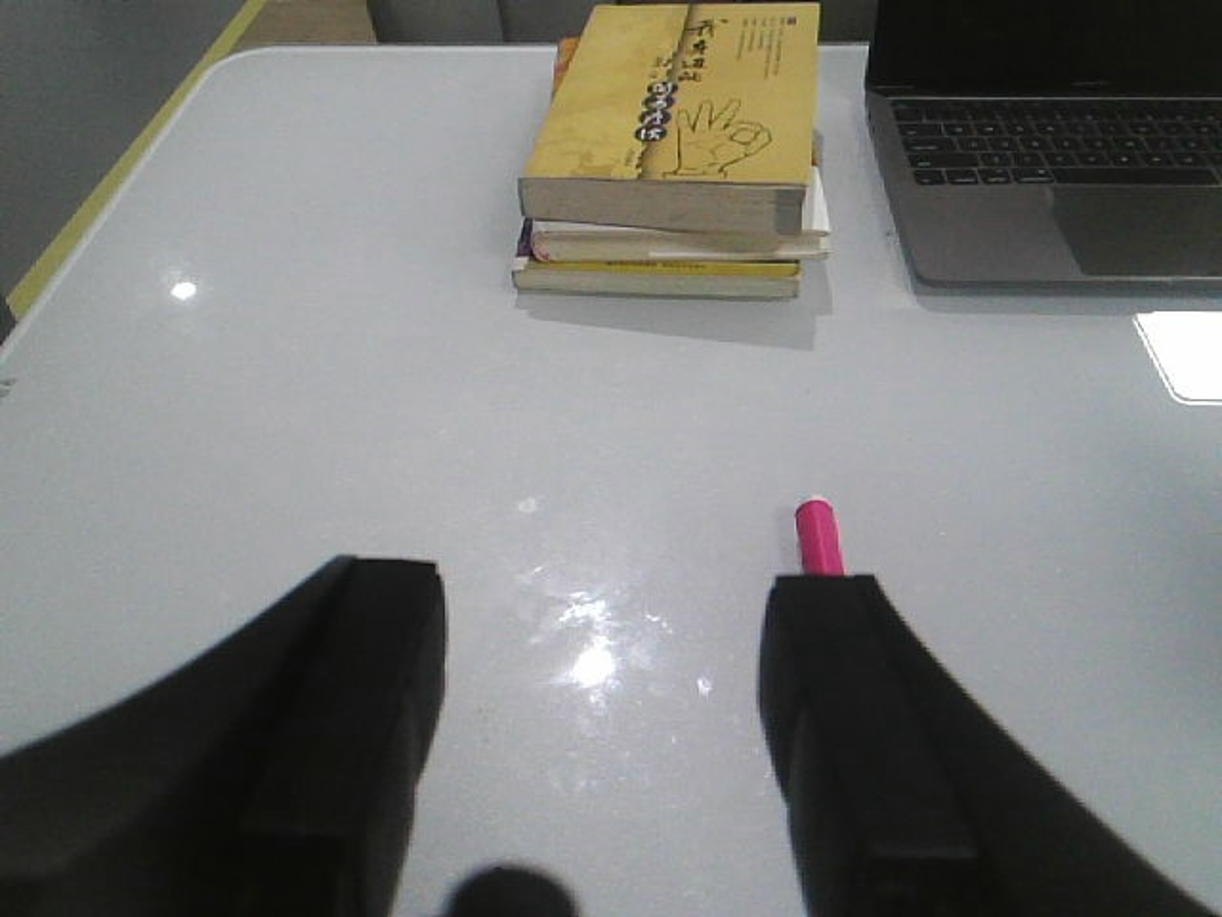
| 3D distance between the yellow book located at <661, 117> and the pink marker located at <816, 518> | 25.0 centimeters |
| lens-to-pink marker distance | 38.0 centimeters |
